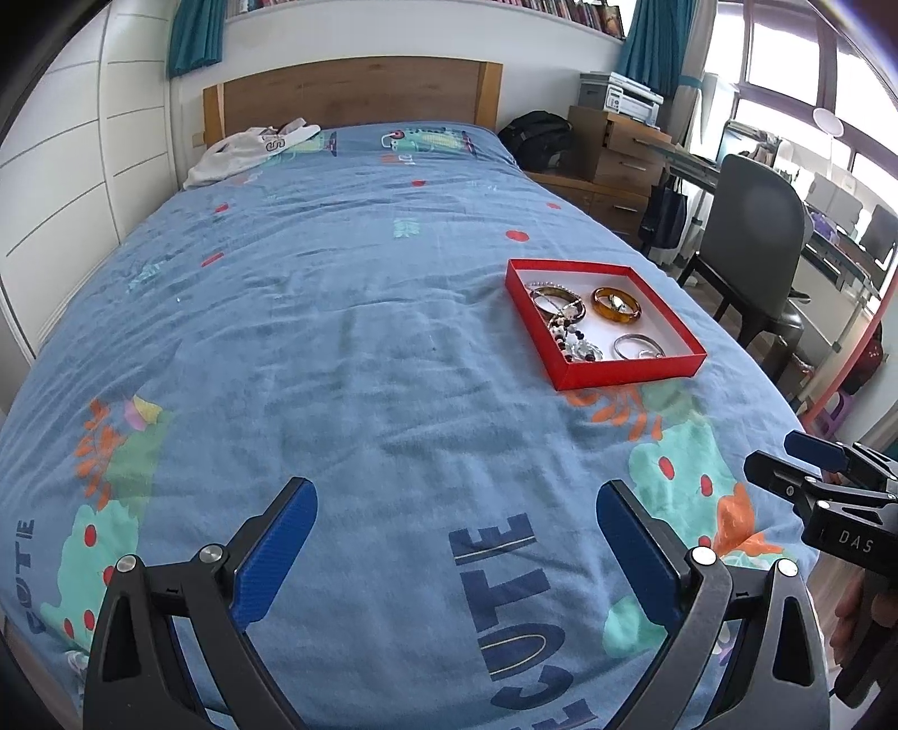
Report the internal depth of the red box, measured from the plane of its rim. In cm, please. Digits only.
3
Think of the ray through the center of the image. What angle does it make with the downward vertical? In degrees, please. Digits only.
45
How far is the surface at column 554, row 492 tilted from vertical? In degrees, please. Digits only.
90
